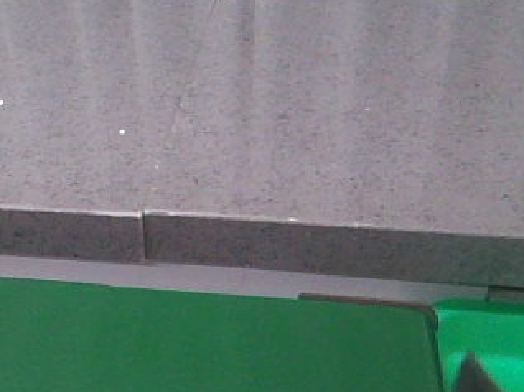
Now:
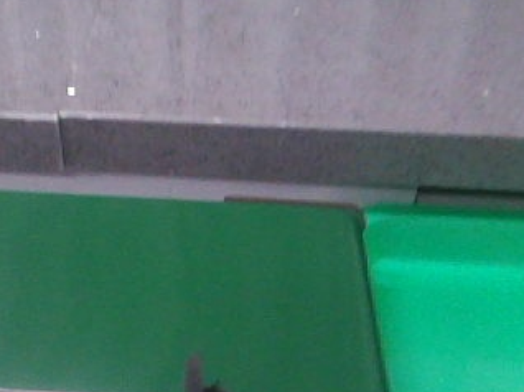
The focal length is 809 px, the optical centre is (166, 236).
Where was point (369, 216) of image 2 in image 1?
[442, 313]
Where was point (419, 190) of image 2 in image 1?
[491, 287]
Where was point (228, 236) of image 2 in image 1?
[303, 334]
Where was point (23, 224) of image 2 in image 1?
[109, 317]
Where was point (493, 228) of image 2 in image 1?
out of view
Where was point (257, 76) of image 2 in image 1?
[330, 175]
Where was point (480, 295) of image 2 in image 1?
out of view
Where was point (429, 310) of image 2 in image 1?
out of view
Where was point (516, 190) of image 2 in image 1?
out of view
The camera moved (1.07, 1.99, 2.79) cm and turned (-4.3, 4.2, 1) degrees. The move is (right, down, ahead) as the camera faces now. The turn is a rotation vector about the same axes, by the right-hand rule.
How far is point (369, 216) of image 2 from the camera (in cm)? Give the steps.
Match in image 1: (442, 313)
Lens distortion: small
Corrected for the turn = (442, 313) rotated by (4.3, -4.2, -1) degrees = (377, 247)
Shift in y = 247 - 216 = 31 px
Pixels from centre = 247 - 236 = 11 px
Depth = (focal length * move down - pixels from centre * move ahead) / shift = (809 * 1.99 - 11 * 2.79) / 31 = (1609.91 - 30.69) / 31 = 1579.22 / 31 = 50.9 cm
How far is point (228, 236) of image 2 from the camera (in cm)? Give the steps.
Match in image 1: (303, 334)
Lens distortion: small
Corrected for the turn = (303, 334) rotated by (4.3, -4.2, -1) degrees = (243, 270)
Shift in y = 270 - 236 = 34 px
Pixels from centre = 270 - 236 = 34 px
Depth = (focal length * move down - pixels from centre * move ahead) / shift = (809 * 1.99 - 34 * 2.79) / 34 = (1609.91 - 94.86) / 34 = 1515.05 / 34 = 44.6 cm
